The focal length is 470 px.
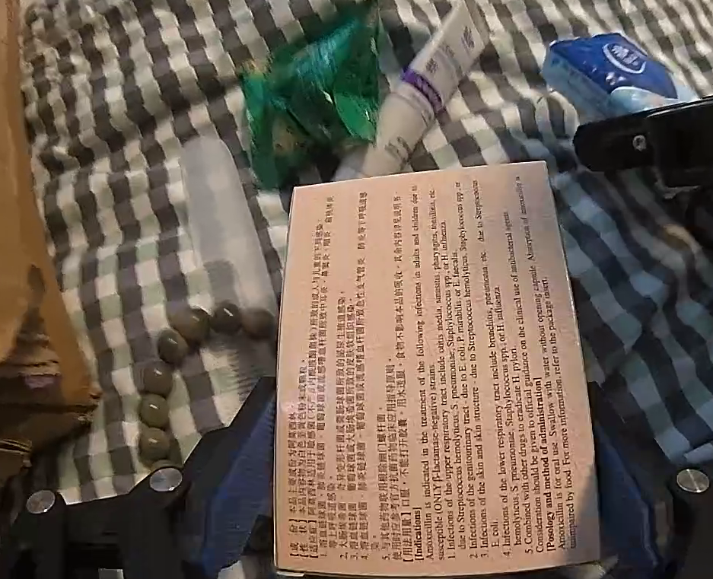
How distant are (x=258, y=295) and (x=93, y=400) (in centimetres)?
7.5

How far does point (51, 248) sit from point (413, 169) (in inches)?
6.53

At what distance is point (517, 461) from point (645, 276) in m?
0.093

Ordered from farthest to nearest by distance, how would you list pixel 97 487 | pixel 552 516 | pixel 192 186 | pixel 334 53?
pixel 192 186
pixel 334 53
pixel 97 487
pixel 552 516

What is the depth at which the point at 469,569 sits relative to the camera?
0.082m

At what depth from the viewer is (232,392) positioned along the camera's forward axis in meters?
0.151

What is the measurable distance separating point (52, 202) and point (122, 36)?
91 mm

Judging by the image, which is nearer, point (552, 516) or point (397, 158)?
point (552, 516)

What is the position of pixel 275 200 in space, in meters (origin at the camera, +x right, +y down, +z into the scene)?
(-0.034, -0.036, 0.188)

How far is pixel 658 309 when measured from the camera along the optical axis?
0.444ft

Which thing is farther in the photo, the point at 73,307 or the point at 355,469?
the point at 73,307

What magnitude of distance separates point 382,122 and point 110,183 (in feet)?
0.407

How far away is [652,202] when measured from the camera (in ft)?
0.509

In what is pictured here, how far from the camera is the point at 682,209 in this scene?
0.154 metres

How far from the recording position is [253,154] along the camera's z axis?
0.193 metres

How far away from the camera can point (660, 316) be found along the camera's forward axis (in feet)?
0.445

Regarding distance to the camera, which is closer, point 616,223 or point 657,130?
point 657,130

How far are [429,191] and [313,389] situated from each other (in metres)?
0.059

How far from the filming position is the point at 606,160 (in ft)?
0.417

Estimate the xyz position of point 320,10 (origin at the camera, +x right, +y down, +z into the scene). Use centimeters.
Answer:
(-2.1, -12.7, 18.8)

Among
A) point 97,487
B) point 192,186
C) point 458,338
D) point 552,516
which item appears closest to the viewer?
point 552,516

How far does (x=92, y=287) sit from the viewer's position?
0.550ft

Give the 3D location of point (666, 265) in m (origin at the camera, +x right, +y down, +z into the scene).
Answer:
(0.110, -0.008, 0.142)
